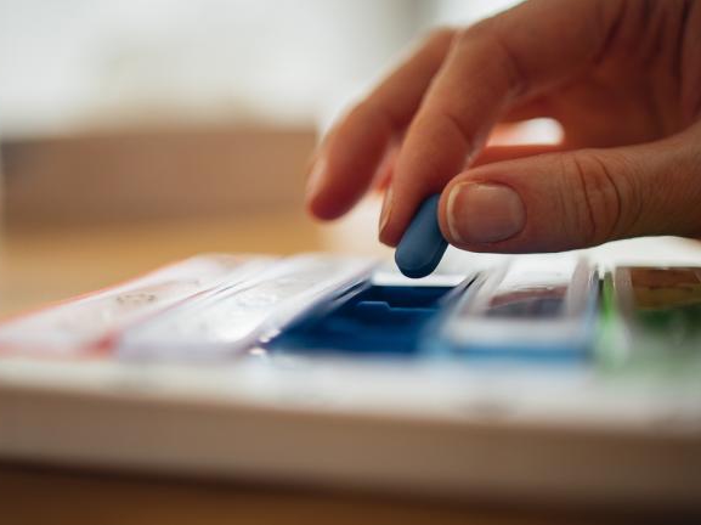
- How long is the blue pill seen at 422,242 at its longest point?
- about 0.7 inches
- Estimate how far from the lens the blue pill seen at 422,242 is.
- about 10.9 inches
